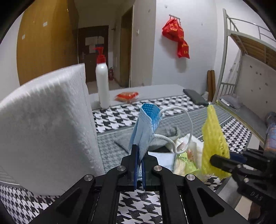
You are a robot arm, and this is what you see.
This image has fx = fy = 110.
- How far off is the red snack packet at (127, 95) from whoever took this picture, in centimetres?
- The camera is 37.4cm from the red snack packet at (127, 95).
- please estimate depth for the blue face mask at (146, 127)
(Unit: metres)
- Roughly 0.093m.
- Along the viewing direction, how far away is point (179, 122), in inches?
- It's 11.4in away.
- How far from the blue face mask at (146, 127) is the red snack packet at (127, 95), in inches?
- Looks like 11.8in.
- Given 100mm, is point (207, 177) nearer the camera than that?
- no
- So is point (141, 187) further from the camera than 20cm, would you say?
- no
